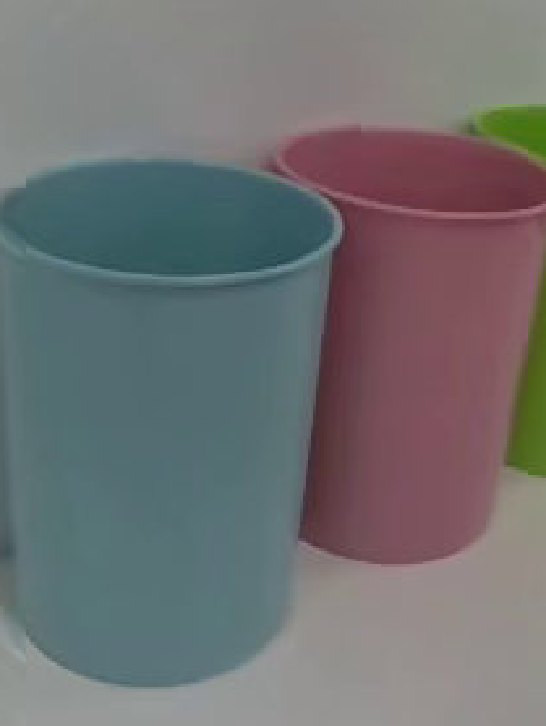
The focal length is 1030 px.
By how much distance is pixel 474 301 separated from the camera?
1.782 feet

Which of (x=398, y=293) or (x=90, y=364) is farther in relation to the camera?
(x=398, y=293)

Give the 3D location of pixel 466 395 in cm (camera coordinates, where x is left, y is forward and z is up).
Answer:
(-10.9, 57.7, -1.7)

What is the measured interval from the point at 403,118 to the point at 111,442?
1.070 ft

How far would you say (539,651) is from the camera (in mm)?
563

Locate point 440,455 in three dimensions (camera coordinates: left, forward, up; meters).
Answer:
(-0.096, 0.591, -0.052)

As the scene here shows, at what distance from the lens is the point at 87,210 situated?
1.763 ft

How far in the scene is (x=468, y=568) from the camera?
0.622 metres

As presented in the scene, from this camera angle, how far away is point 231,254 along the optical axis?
1.830 ft

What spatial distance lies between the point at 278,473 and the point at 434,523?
15.3 centimetres

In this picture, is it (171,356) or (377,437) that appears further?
(377,437)

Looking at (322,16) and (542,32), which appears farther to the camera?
(542,32)

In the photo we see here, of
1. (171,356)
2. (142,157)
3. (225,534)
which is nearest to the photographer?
(171,356)

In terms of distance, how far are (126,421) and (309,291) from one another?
99mm

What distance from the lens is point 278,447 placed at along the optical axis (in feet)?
1.620

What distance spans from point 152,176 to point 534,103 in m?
0.332

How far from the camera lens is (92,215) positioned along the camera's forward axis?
0.539 m

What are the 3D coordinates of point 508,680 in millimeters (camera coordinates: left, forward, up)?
(-123, 544, -164)

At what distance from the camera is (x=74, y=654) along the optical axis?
526 mm

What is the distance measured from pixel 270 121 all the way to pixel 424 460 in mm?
218

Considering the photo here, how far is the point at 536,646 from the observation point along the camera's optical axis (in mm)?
567

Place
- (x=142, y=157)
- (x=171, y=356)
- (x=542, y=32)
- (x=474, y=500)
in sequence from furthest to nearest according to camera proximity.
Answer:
(x=542, y=32), (x=474, y=500), (x=142, y=157), (x=171, y=356)

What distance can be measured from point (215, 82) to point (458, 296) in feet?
0.594
